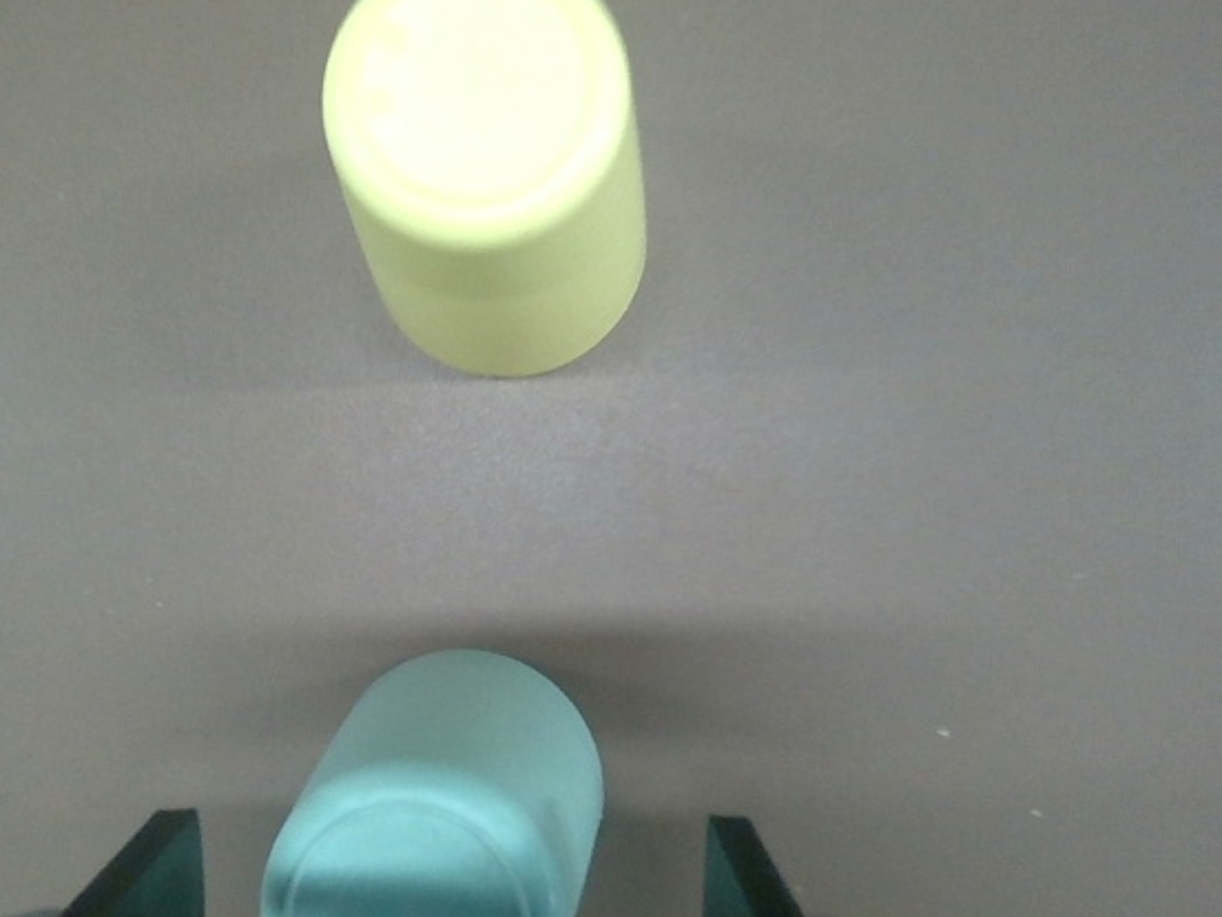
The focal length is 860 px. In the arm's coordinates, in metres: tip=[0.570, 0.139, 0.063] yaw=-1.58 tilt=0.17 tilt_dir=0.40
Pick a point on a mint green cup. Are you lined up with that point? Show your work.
Mint green cup: at (432, 853)
Where the gripper would land: (462, 838)
Gap right in the picture ≈ -0.004 m
Gap up in the picture ≈ 0.000 m
Picture right, in the arm's axes = (cos(yaw), sin(yaw)) = (cos(-1.58), sin(-1.58)) = (-0.009, -1.000)
Picture up, in the arm's axes = (-sin(yaw), cos(yaw)) = (1.000, -0.009)
Move = gap right * picture right + gap up * picture up = -0.004 * (-0.009, -1.000) + 0.000 * (1.000, -0.009) = (0.000, 0.004) m
Goal = tip + move = (0.570, 0.139) + (0.000, 0.004) = (0.570, 0.143) m
Distance to move = sqrt(0.000^2 + 0.004^2) = 0.004 m
Lined up (within 0.02 m)? 0.004 < 0.02, so yes
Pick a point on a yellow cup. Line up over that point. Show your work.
Yellow cup: at (477, 107)
Where the gripper would land: (462, 838)
Gap right in the picture ≈ 0.007 m
Gap up in the picture ≈ 0.134 m
Picture right, in the arm's axes = (cos(yaw), sin(yaw)) = (cos(-1.58), sin(-1.58)) = (-0.009, -1.000)
Picture up, in the arm's axes = (-sin(yaw), cos(yaw)) = (1.000, -0.009)
Move = gap right * picture right + gap up * picture up = 0.007 * (-0.009, -1.000) + 0.134 * (1.000, -0.009) = (0.134, -0.008) m
Goal = tip + move = (0.570, 0.139) + (0.134, -0.008) = (0.704, 0.131) m
Distance to move = sqrt(0.134^2 + (-0.008)^2) = 0.134 m
Already lined up (within 0.02 m)? 0.134 >= 0.02, so no
